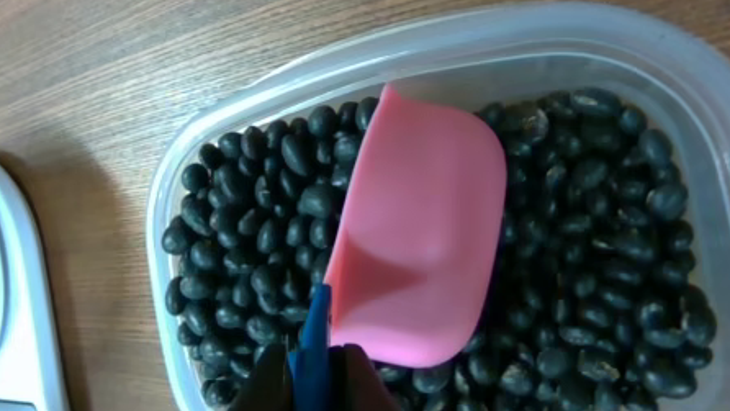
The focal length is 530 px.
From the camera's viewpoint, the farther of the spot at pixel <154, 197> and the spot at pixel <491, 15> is the spot at pixel <154, 197>.
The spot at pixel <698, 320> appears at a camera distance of 135 millimetres.
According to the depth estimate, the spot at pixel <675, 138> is 140 millimetres from the camera.
